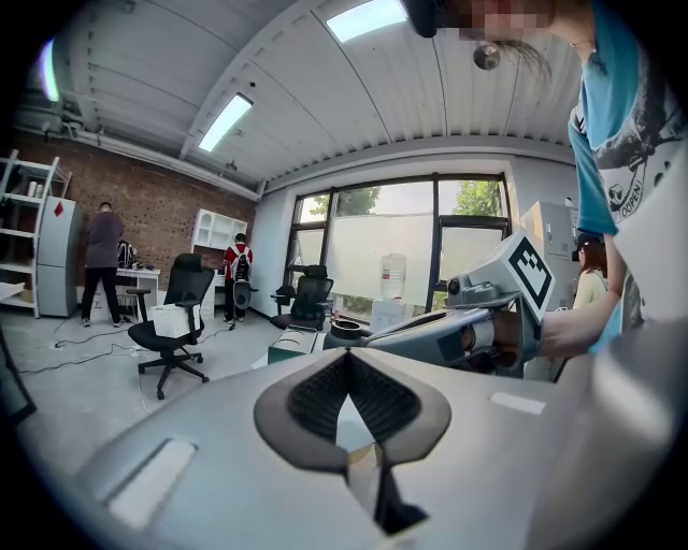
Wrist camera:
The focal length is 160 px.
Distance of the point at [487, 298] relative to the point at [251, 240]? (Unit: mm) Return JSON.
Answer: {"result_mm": 4007}
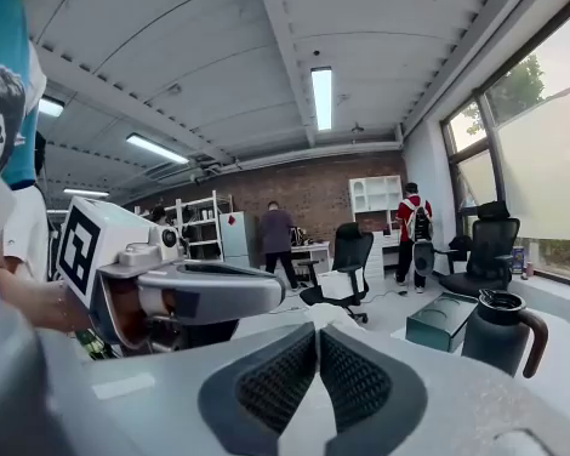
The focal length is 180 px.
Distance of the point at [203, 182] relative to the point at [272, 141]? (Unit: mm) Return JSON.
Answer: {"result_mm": 1942}
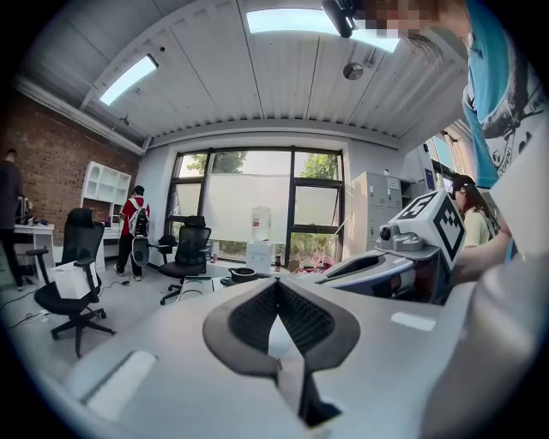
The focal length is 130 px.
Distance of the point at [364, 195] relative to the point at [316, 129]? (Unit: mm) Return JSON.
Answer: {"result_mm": 1288}
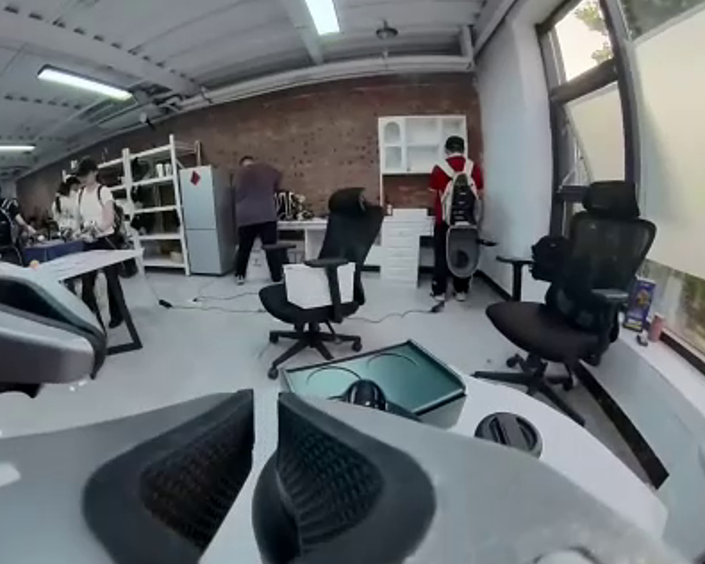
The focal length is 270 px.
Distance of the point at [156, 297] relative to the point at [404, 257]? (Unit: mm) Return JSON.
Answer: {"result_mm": 2775}
